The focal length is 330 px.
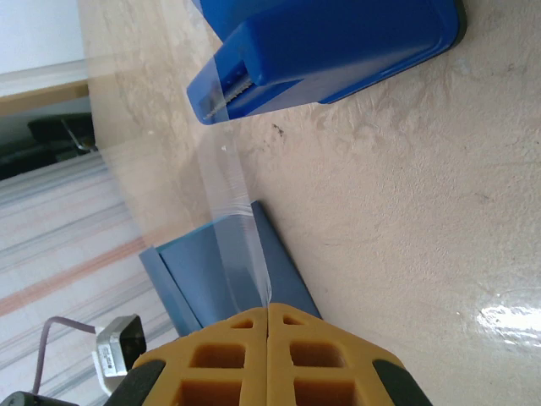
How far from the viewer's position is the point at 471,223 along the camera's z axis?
11.8 cm

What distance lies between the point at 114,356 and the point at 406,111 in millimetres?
321

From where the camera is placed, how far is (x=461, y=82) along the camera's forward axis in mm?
102

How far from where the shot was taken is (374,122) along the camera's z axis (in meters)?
0.134

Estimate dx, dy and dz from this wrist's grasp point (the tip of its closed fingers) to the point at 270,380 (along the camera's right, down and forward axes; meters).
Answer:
(0.000, -0.003, -0.036)

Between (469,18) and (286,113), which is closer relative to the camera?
(469,18)

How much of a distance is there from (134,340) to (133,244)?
59.2 centimetres

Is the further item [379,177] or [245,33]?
[379,177]

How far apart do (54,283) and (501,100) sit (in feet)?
3.003

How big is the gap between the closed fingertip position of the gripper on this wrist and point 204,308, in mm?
133

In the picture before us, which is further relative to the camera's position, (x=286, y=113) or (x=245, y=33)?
(x=286, y=113)

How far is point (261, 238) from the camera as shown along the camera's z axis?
9.32 inches

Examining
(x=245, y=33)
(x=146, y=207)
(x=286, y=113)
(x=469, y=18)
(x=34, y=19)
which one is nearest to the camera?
(x=245, y=33)

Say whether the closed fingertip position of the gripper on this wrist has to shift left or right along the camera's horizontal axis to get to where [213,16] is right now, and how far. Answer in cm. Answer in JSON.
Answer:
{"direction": "left", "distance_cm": 1.8}

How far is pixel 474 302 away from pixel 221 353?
10.8cm

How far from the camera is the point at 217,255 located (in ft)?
0.723

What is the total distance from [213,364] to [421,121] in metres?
0.103

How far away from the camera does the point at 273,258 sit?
0.775ft

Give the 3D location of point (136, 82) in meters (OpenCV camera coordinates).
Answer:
(-0.147, -0.132, 0.368)

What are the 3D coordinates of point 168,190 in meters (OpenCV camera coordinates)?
(-0.133, -0.014, 0.442)

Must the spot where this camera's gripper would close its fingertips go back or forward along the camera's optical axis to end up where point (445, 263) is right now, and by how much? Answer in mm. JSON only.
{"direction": "forward", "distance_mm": 40}

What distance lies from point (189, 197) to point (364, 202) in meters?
0.260

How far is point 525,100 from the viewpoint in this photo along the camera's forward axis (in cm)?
9.1

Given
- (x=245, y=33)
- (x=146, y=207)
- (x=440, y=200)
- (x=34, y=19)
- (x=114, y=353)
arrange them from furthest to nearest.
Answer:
(x=146, y=207) > (x=34, y=19) > (x=114, y=353) > (x=440, y=200) > (x=245, y=33)

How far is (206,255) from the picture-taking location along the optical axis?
0.713ft

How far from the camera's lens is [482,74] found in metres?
0.097

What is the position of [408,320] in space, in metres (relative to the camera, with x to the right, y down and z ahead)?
(0.070, 0.060, 0.166)
